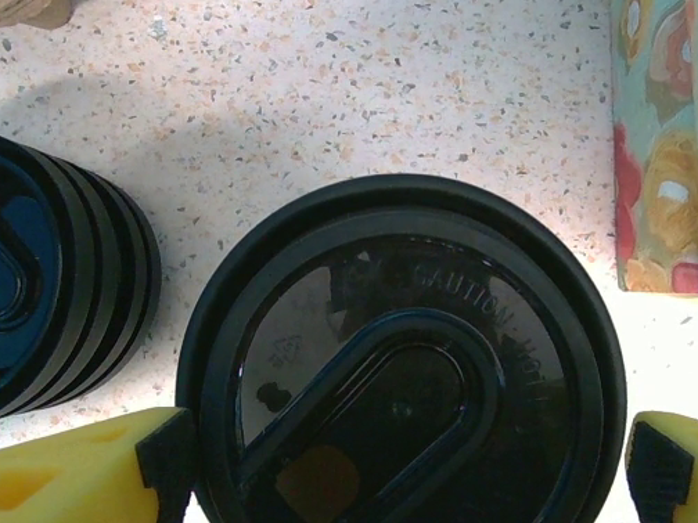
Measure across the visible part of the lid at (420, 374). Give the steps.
True size ~ 7.9 cm
Opposite edges: (179, 374), (622, 374)
Size in the image = 622 - 179 = 443 px
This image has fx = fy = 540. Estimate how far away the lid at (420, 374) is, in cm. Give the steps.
Depth = focal length * true size / size in the image = 540 * 7.9 / 443 = 9.6 cm
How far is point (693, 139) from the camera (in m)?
0.161
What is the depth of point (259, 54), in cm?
22.3
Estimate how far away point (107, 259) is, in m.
0.167
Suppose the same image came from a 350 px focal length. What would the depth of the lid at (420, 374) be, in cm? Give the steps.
Depth = focal length * true size / size in the image = 350 * 7.9 / 443 = 6.2 cm
